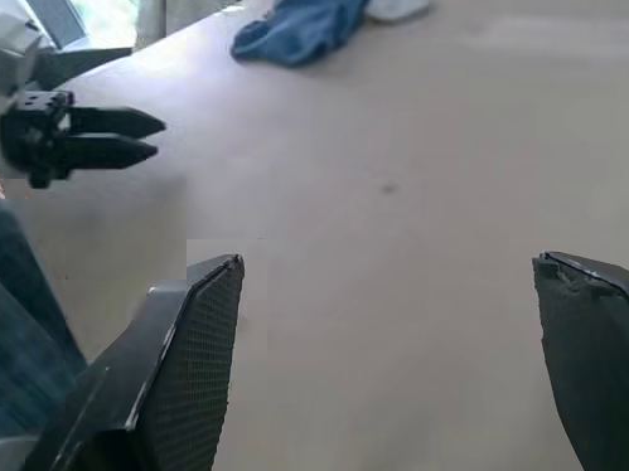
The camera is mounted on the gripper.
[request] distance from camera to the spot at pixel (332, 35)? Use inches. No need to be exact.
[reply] approximately 19 inches
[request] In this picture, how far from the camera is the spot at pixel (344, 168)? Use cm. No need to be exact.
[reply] approximately 31 centimetres
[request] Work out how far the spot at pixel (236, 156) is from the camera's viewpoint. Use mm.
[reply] approximately 370 millimetres
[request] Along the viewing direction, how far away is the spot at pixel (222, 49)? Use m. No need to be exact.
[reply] approximately 0.60 metres
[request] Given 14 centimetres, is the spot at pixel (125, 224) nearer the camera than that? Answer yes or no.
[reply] no
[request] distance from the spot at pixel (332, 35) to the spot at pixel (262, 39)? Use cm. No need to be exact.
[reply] approximately 9 centimetres
